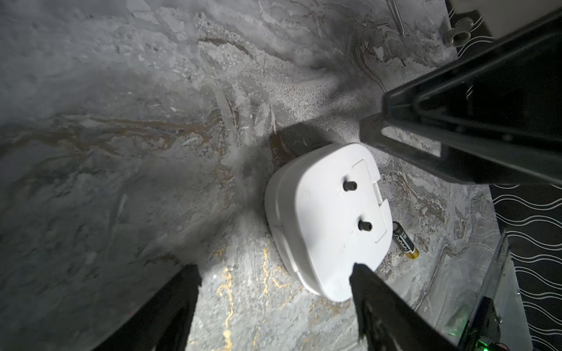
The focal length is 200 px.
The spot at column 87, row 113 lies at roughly 9.7 centimetres from the camera.
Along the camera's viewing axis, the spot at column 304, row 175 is 11.6 centimetres out.
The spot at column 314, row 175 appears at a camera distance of 12.0 centimetres.
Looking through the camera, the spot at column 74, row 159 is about 9.3 centimetres away.
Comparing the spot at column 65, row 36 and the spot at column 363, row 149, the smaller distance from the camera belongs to the spot at column 65, row 36.
